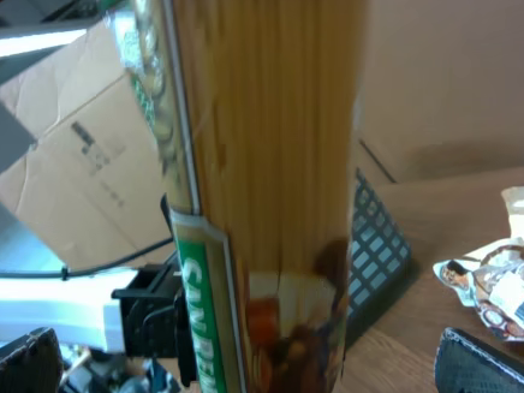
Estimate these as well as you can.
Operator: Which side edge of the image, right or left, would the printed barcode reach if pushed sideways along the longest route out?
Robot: left
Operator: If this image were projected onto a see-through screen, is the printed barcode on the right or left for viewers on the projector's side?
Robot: right
